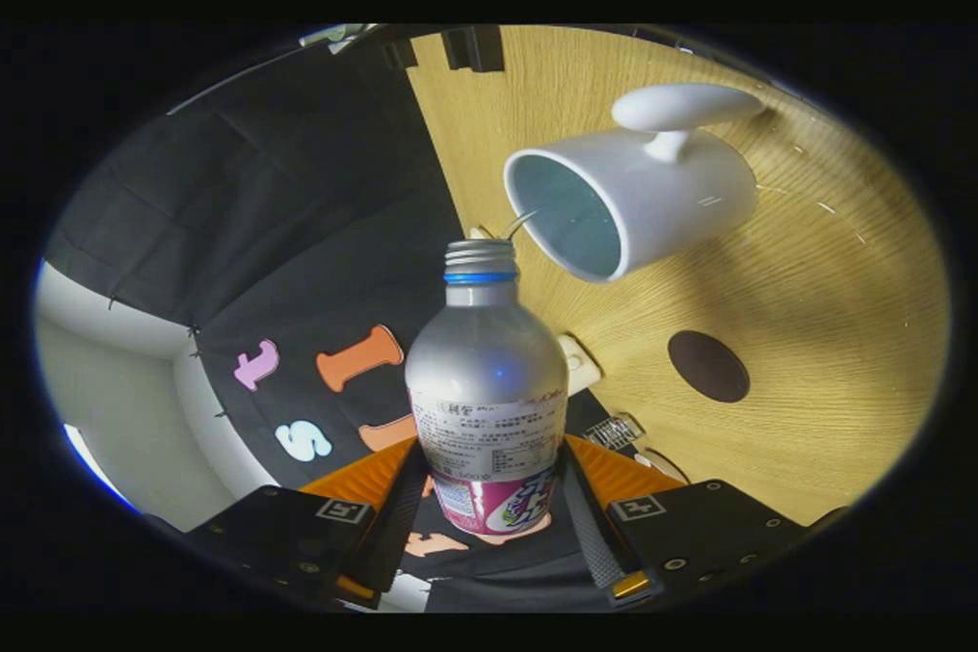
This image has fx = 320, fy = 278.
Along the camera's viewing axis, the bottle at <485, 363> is 9.8 centimetres out.
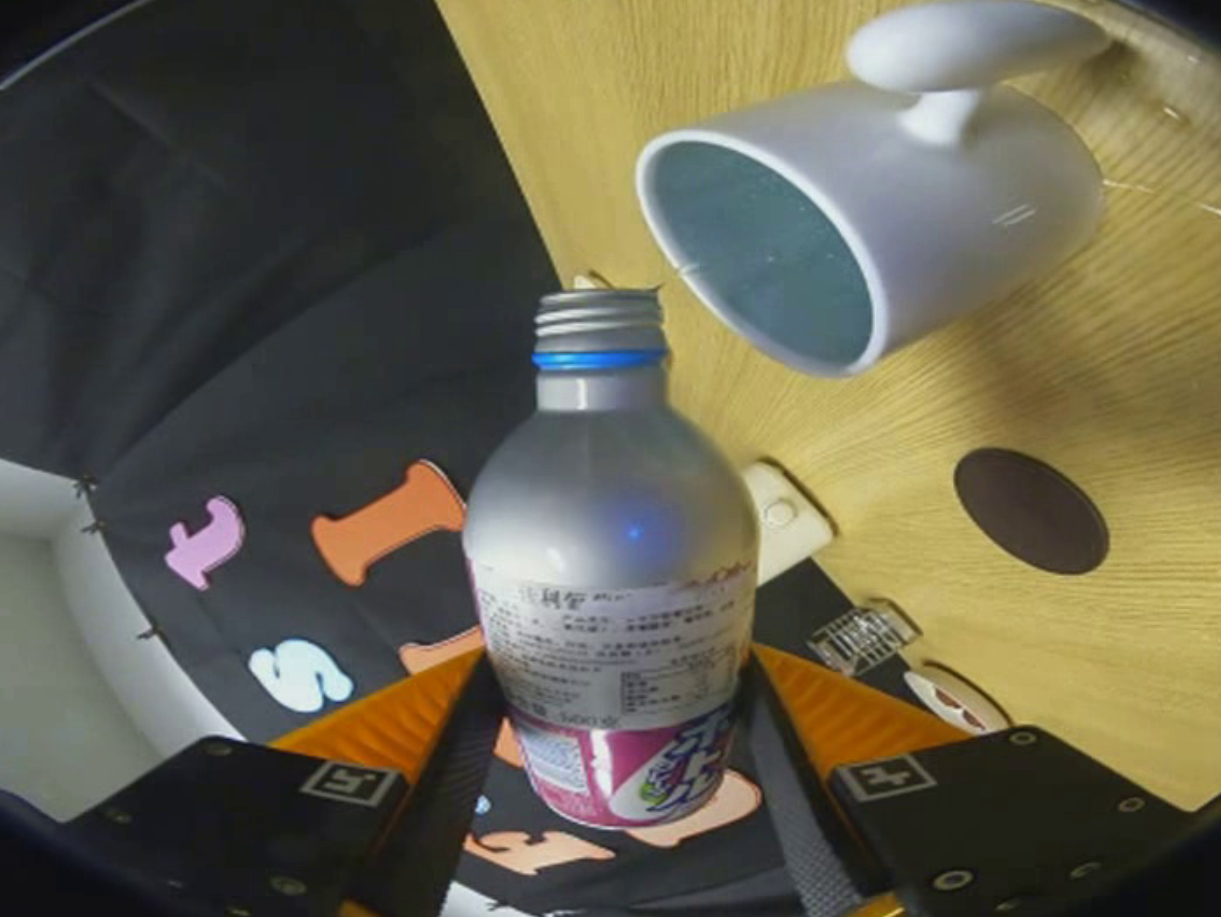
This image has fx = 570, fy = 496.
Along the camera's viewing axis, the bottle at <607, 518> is 9.8 centimetres out.
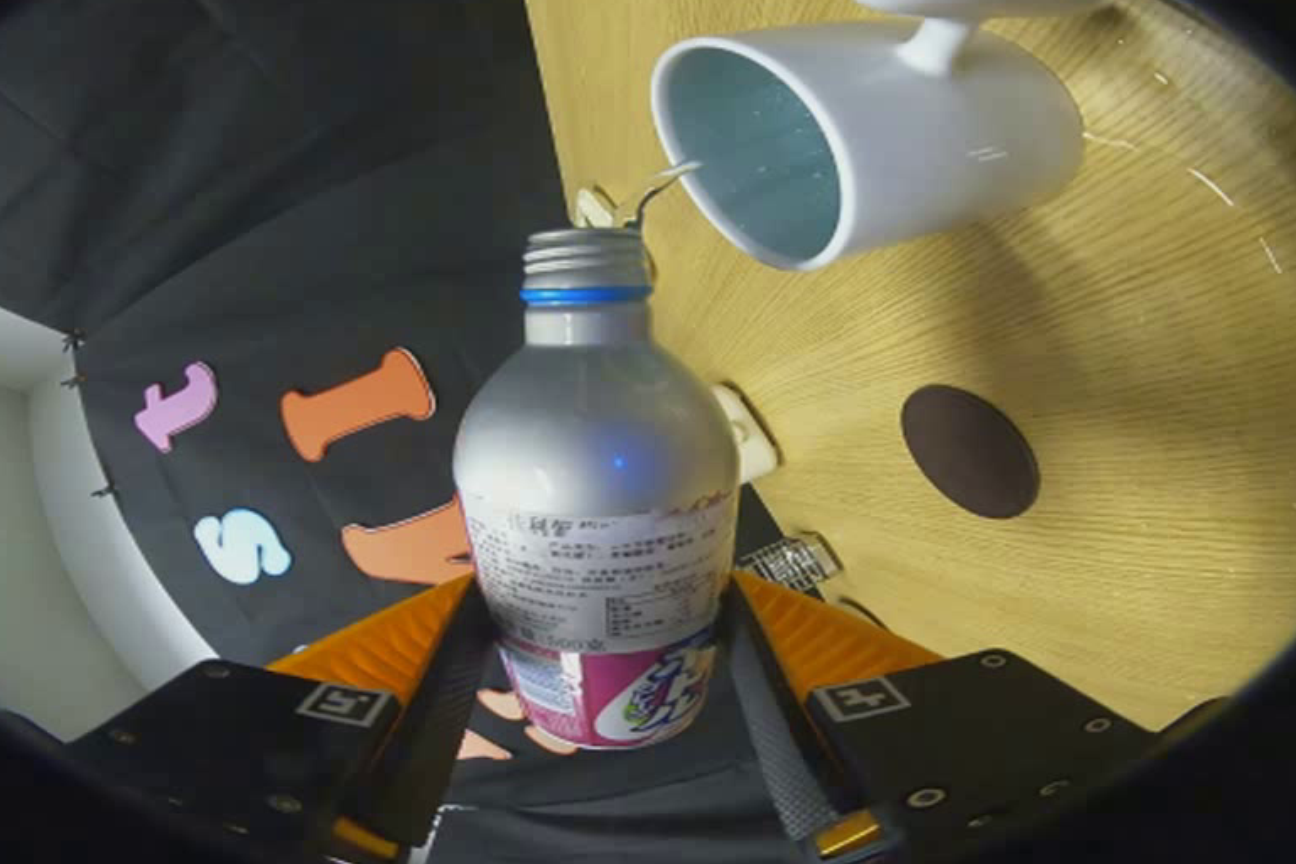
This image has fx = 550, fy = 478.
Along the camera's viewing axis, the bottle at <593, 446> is 9.8 centimetres out.
